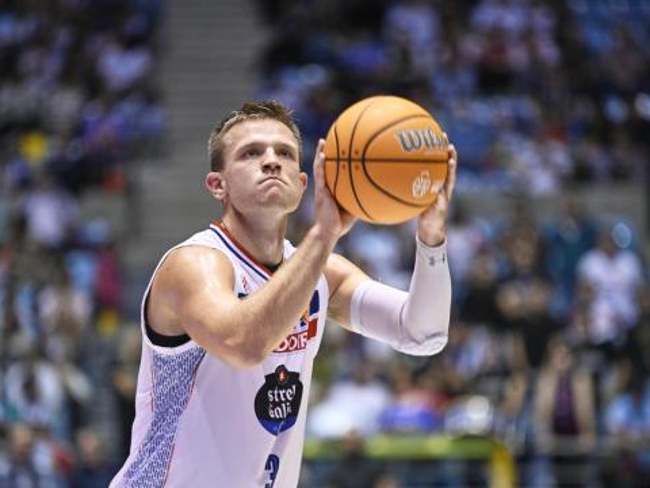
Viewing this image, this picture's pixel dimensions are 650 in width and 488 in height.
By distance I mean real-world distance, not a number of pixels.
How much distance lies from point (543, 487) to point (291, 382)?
10267mm

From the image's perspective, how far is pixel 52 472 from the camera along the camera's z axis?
51.6ft

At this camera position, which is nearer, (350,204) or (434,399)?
(350,204)

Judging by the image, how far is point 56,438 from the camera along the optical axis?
16549mm

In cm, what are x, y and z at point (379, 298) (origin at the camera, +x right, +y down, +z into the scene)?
(23, 23, 594)

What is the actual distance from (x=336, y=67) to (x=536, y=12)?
3.21m

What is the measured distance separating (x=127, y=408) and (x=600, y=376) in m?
5.40

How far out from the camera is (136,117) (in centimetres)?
2245

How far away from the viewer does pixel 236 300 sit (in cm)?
508

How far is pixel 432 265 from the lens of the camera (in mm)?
5609

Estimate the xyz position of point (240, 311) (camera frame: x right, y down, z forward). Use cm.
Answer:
(-29, 23, 493)

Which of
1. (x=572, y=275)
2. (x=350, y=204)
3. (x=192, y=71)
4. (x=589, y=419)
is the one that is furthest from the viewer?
(x=192, y=71)

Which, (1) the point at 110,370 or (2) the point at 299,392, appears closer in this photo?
(2) the point at 299,392

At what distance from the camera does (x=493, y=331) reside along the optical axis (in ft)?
55.0

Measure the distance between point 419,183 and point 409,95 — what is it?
1595 cm

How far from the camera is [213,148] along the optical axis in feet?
18.6

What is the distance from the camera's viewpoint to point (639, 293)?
16682mm

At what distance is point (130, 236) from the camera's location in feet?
70.0

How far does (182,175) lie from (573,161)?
240 inches

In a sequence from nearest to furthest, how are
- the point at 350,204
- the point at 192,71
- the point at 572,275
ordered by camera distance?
the point at 350,204, the point at 572,275, the point at 192,71

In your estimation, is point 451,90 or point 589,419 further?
point 451,90

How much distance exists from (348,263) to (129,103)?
16704mm

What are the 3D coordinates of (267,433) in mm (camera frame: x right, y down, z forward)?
(-219, 719, 5464)
